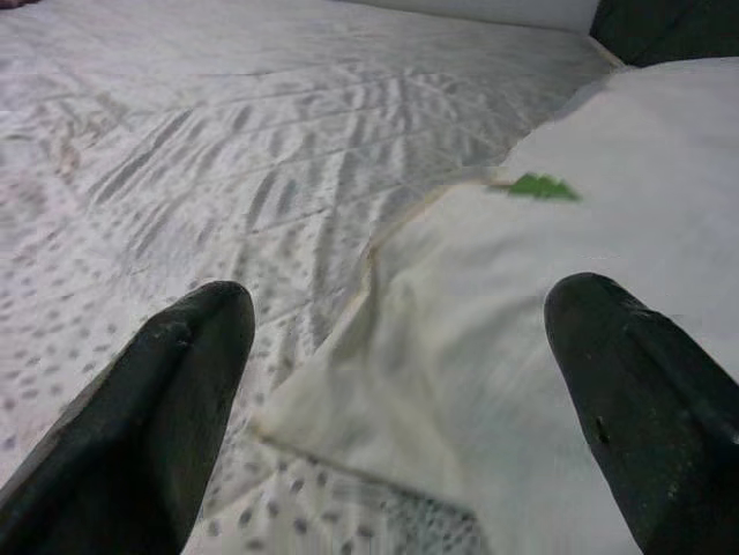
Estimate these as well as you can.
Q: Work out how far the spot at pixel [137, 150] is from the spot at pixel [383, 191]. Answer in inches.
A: Around 10.4 inches.
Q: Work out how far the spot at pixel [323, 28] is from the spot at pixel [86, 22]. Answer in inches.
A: Around 16.4 inches.
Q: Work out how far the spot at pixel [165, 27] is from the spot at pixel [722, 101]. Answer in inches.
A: Around 33.4 inches.
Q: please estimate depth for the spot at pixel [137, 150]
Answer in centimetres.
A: Maybe 49.3 centimetres.
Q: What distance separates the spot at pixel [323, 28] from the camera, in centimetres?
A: 91.9 centimetres or so.
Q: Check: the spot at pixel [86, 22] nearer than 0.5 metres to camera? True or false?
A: false
